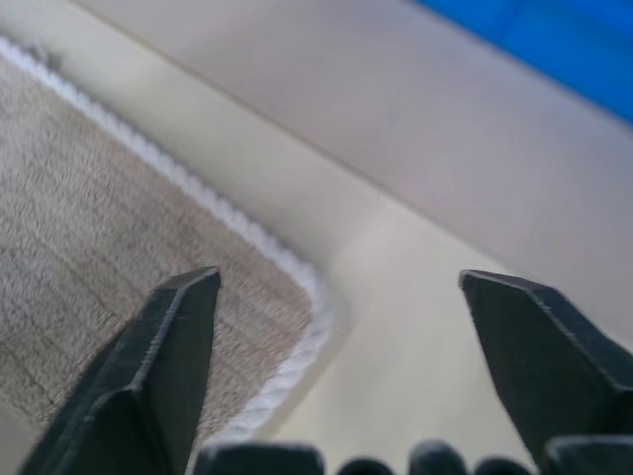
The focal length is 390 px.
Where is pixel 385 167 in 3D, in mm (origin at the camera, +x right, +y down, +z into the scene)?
(39, -36, 206)

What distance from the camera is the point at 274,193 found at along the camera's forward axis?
0.190 m

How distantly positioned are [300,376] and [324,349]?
0.015 meters

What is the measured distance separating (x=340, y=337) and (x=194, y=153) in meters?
0.113

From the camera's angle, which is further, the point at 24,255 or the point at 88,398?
the point at 24,255

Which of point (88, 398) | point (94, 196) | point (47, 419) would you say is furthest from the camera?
point (94, 196)

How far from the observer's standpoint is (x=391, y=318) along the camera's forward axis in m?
0.169

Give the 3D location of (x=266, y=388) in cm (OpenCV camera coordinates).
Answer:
(-1.7, 5.8, 15.0)

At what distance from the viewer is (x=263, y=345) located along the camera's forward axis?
0.156 meters

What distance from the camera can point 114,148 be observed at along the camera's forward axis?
0.186m

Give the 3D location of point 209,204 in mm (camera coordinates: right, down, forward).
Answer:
(-47, -15, 181)

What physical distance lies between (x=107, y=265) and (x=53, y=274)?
21 mm

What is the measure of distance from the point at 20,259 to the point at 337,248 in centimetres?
13.3

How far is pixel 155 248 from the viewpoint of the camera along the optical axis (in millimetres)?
167

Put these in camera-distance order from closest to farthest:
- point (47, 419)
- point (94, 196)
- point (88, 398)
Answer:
point (88, 398) < point (47, 419) < point (94, 196)

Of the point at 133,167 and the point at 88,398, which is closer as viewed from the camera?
the point at 88,398

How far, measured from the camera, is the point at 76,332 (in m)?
0.148

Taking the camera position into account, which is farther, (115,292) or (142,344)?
(115,292)

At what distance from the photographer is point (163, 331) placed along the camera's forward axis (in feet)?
0.215

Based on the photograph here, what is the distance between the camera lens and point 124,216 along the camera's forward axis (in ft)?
0.564

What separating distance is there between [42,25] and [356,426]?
267 millimetres

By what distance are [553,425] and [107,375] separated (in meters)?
0.075

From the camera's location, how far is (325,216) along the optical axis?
188 mm
